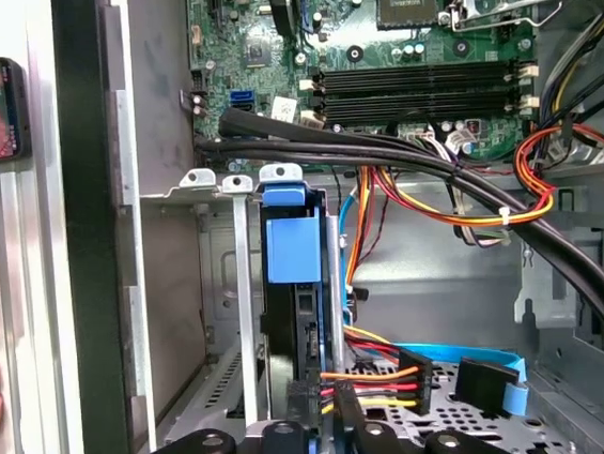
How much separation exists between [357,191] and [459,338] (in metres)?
0.155

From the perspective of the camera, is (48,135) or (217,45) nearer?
(217,45)

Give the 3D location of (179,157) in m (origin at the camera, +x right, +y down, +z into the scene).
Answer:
(-0.085, -0.047, 0.289)

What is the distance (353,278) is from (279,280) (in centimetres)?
16.0

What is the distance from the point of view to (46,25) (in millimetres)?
333

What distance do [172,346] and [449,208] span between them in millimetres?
218

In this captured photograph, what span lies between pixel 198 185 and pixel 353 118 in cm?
16.3

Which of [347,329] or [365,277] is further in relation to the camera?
[365,277]

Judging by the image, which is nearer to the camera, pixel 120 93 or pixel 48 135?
pixel 120 93

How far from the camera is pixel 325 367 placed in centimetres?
18.2

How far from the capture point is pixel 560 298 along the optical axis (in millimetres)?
263

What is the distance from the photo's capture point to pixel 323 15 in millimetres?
306

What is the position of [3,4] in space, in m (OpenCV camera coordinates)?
(-0.239, -0.178, 0.333)

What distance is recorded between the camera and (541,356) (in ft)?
1.015

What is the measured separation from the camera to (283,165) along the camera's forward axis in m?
0.170

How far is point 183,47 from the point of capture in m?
0.304

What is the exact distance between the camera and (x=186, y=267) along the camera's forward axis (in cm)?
29.6

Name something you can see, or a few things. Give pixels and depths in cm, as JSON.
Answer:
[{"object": "disk", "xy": [294, 322], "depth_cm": 17.7}]
